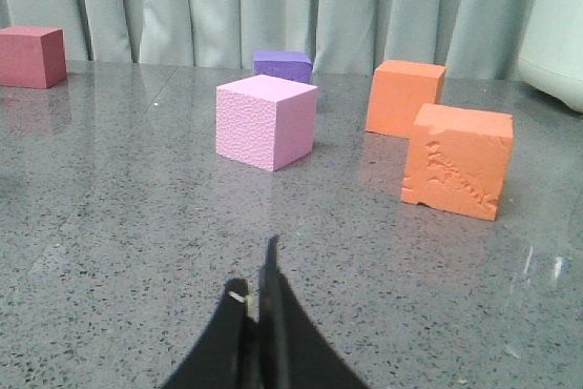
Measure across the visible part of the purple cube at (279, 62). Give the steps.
Actual size: about 6.1 cm
Endpoints: (253, 58), (311, 69)
Apparent size = sqrt((311 - 253)^2 + (69 - 58)^2) = 59 px
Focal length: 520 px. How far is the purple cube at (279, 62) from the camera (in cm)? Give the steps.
Depth = focal length * actual size / apparent size = 520 * 6.1 / 59 = 53.8 cm
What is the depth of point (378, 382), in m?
0.219
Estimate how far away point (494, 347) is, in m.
0.241
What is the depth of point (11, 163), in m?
0.410
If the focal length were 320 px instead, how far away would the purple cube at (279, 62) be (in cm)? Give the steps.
Depth = focal length * actual size / apparent size = 320 * 6.1 / 59 = 33.1 cm
